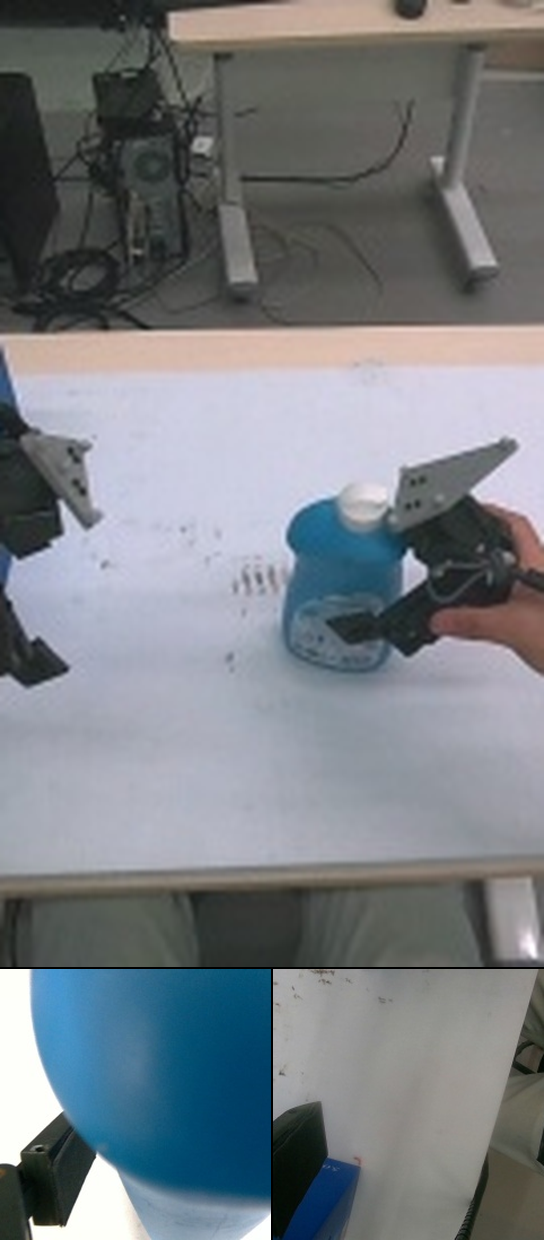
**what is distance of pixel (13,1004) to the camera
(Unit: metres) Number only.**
0.308

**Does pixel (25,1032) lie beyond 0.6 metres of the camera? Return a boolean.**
false

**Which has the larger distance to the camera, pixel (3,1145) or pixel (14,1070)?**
pixel (14,1070)

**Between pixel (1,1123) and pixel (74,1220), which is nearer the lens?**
pixel (74,1220)

